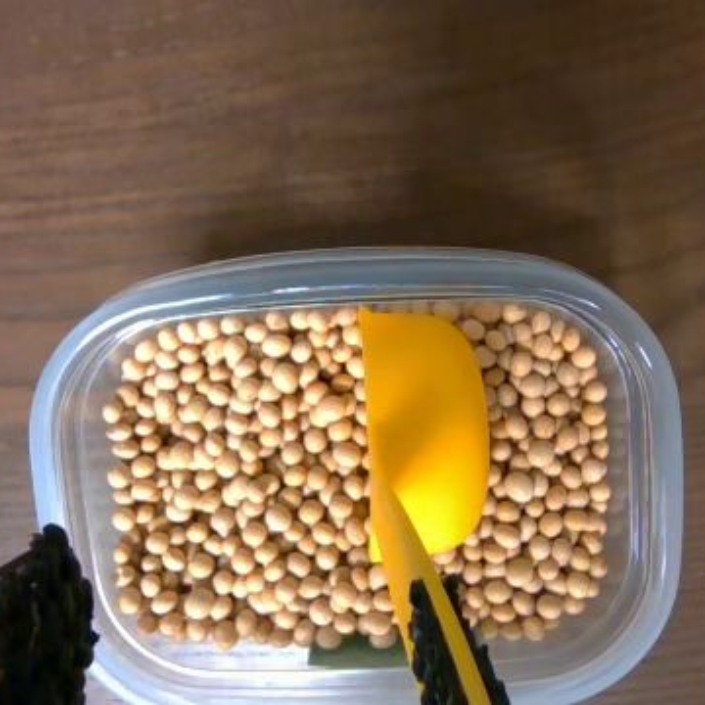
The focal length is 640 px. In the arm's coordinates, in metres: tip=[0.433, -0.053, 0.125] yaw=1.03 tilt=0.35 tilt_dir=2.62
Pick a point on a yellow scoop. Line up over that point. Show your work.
Yellow scoop: at (423, 382)
Spot straight below the gripper: (384, 490)
Gap right in the image ≈ 0.009 m
Gap up in the image ≈ 0.023 m
Image right, in the arm's axes = (cos(yaw), sin(yaw)) = (cos(1.03), sin(1.03)) = (0.515, 0.857)
Image up, in the arm's axes = (-sin(yaw), cos(yaw)) = (-0.857, 0.515)
Move = gap right × image right + gap up × image up = 0.009 × (0.515, 0.857) + 0.023 × (-0.857, 0.515) = (-0.015, 0.020) m
Goal = tip + move = (0.433, -0.053) + (-0.015, 0.020) = (0.418, -0.033) m
Length of the move = √((-0.015)² + 0.020²) = 0.025 m
Already lined up (within 0.02 m)? 0.025 ≥ 0.02, so no
